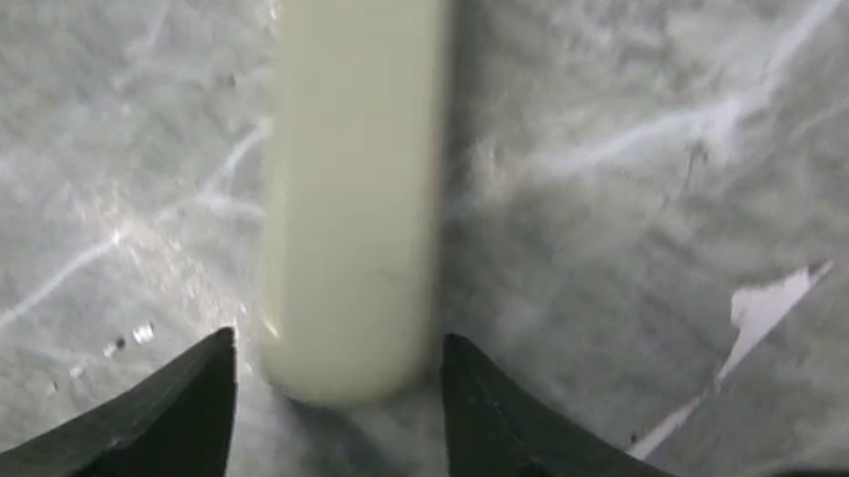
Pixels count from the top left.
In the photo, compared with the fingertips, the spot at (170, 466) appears lower.
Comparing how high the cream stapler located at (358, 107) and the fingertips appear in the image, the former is higher.
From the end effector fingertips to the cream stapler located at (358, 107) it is 6 centimetres.
